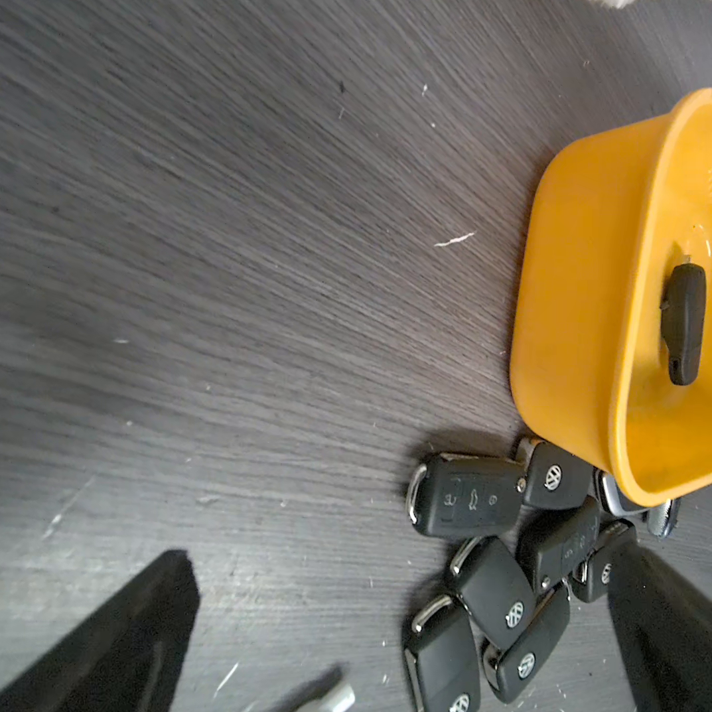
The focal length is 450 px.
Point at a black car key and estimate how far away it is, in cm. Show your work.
Pixel: (490, 585)
Opposite edges: (466, 608), (522, 570)
Size in the image = sqrt((522 - 466)^2 + (608 - 570)^2) = 68 px
Actual size: about 3.5 cm
Depth = focal length * actual size / size in the image = 450 * 3.5 / 68 = 23.2 cm
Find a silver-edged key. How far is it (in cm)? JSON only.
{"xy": [463, 489], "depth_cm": 19.3}
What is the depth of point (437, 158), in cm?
18.3
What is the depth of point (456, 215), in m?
0.19
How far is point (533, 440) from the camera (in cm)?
23.1
